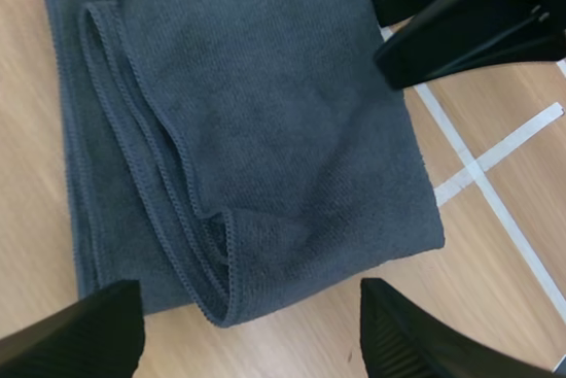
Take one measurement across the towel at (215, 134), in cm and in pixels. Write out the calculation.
Actual size ≈ 19.0 cm
Edge pixels: (65, 155), (405, 109)
Size in the image = √((405 - 65)² + (155 - 109)²) = 343 px
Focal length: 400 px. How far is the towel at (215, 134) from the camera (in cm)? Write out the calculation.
Depth = focal length · actual size / size in the image = 400 · 19.0 / 343 = 22.2 cm
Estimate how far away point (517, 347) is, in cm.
26.9
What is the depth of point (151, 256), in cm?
19.2
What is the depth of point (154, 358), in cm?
19.3
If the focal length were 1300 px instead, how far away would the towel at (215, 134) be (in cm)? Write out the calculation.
Depth = focal length · actual size / size in the image = 1300 · 19.0 / 343 = 72.0 cm
